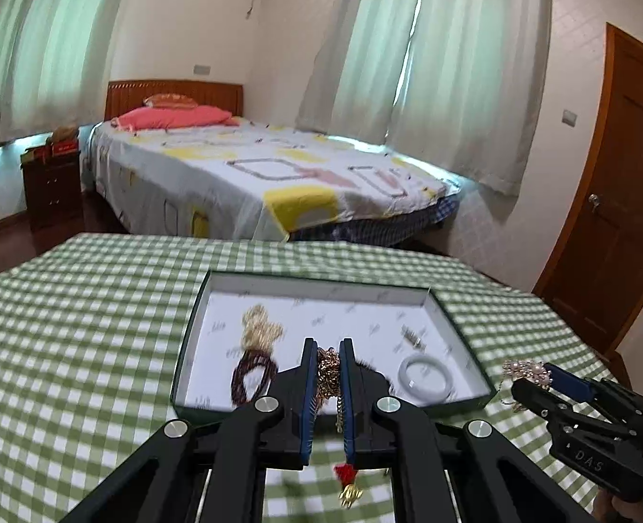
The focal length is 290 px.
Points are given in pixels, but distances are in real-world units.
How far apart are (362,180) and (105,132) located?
166.5cm

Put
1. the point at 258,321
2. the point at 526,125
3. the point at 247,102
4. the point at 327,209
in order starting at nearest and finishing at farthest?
the point at 258,321 → the point at 327,209 → the point at 526,125 → the point at 247,102

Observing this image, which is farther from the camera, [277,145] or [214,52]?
[214,52]

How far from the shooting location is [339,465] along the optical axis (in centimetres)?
20.3

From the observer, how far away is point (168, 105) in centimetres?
171.8

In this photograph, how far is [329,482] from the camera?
19.1 centimetres

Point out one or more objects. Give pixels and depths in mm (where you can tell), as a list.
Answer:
- white bangle (426,379)
- bed (258,178): 681 mm
- dark red bead bracelet (253,378)
- wooden door (633,178)
- gold chain (327,373)
- shallow box (456,338): 354 mm

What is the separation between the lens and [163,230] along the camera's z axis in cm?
86.4

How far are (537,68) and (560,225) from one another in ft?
3.068

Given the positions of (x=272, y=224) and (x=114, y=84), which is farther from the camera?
(x=114, y=84)

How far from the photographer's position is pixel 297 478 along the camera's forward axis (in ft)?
0.626

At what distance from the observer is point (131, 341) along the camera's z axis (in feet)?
0.904

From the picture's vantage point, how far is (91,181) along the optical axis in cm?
164.0

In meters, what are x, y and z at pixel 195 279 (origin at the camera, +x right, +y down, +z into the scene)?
(-0.186, 0.025, 0.403)

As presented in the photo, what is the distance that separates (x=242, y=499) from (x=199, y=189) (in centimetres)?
74.5

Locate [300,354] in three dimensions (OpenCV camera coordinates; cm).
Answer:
(-2.4, 10.4, 31.7)

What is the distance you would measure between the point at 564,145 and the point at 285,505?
75.36 inches

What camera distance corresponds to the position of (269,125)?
2427mm
